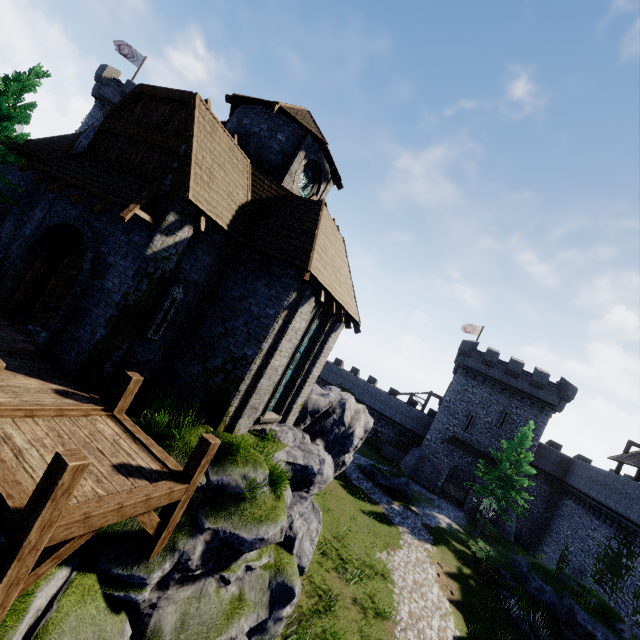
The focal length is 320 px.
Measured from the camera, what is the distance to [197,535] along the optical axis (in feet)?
24.7

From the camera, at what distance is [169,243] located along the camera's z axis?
30.2ft

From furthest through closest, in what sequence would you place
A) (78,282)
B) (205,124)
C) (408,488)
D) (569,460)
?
(569,460)
(408,488)
(205,124)
(78,282)

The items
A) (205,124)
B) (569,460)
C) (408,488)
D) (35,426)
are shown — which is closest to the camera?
(35,426)

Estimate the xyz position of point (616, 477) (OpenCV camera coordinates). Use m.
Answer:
(23.53, 12.50, 25.39)

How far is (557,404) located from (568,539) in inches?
475

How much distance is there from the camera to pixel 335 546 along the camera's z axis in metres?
14.5

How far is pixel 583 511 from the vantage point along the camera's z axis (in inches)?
1122

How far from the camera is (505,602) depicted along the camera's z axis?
18609 millimetres

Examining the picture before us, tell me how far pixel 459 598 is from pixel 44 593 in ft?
63.3

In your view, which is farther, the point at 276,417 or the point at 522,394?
the point at 522,394

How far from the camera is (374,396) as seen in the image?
43.2 meters

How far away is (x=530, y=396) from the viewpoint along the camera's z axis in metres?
34.4

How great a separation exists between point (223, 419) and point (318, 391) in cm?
776

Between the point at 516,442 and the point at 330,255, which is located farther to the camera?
the point at 516,442

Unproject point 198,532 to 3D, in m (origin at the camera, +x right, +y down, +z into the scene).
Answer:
(-2.88, 5.04, 7.59)

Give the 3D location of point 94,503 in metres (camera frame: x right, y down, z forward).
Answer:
(-3.71, 3.02, 5.26)

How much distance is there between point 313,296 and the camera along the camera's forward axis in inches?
448

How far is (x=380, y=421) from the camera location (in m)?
42.7

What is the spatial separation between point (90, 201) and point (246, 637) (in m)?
13.4

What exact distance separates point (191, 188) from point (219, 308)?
402cm

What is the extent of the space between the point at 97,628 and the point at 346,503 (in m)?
16.2
